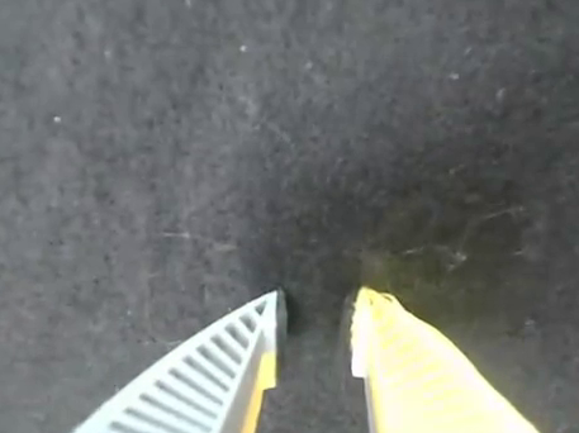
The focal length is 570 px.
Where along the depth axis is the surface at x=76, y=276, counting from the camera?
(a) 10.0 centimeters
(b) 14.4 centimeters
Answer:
b
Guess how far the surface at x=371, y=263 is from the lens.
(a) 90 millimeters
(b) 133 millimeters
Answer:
b
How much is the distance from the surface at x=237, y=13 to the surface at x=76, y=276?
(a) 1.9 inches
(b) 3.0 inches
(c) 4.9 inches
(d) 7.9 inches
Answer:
b
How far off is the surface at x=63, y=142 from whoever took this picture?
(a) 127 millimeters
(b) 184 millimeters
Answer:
a
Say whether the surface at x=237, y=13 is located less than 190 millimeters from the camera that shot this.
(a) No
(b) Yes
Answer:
b
